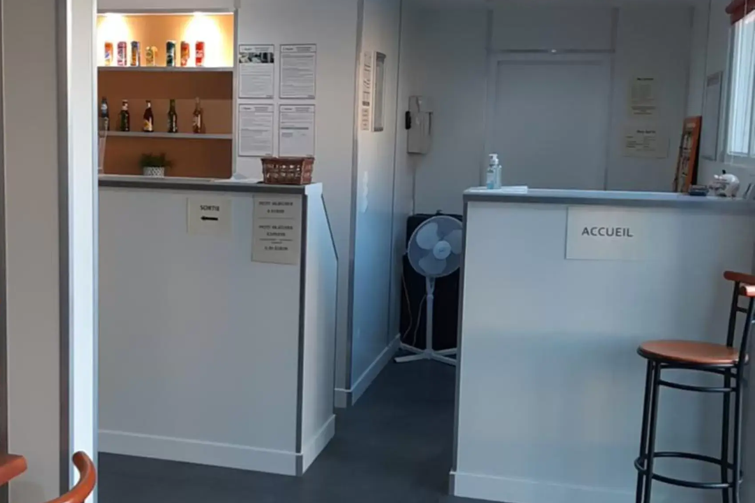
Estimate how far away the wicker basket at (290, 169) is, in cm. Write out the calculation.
Endpoints: (261, 170), (313, 170)
Real size ~ 23.0 cm
Size in the image = 313 - 261 = 52 px
Focal length ~ 1020 px
Depth = focal length * real size / size in the image = 1020 * 23.0 / 52 = 451.2 cm
